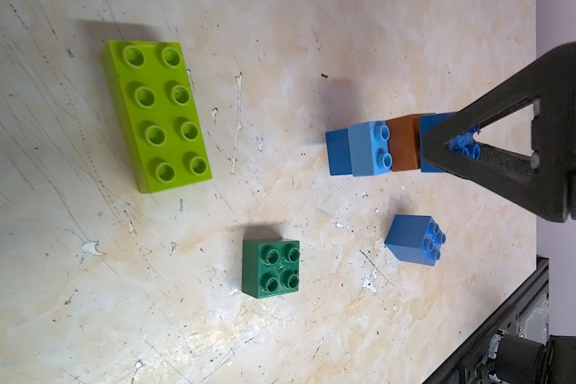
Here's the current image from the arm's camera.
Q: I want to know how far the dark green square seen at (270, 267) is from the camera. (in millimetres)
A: 203 mm
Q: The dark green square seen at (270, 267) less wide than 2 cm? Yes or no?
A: no
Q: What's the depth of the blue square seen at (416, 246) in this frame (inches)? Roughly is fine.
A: 11 in
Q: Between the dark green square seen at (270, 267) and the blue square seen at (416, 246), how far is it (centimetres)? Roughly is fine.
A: 14 cm
